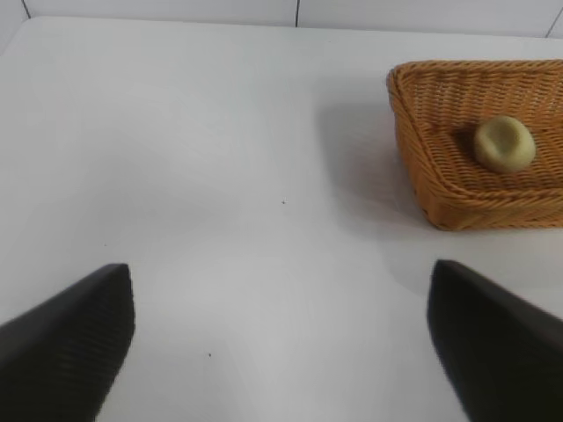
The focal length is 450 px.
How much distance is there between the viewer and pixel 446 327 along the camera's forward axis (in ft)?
0.373

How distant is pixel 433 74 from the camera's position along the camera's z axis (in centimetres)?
49.0

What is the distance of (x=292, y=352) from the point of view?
373 mm

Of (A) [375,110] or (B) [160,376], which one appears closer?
(B) [160,376]

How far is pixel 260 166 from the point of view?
50.2cm

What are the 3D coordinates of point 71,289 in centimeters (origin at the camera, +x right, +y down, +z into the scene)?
(-4.8, 2.0, 10.2)

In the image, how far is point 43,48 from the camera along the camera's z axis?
0.610 meters

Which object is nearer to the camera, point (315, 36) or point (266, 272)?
point (266, 272)

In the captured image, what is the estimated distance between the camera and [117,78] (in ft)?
1.906

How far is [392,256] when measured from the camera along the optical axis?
0.438 m

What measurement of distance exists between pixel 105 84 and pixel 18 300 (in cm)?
29.4

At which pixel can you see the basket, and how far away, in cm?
[414, 133], 42.8 cm

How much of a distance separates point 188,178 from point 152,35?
0.278 m

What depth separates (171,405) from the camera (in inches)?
13.51

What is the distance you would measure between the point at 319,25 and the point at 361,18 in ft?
0.208

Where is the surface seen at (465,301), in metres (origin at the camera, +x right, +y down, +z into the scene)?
(0.040, 0.023, 0.103)

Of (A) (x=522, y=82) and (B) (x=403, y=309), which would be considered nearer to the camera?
(B) (x=403, y=309)

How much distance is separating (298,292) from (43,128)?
0.347m
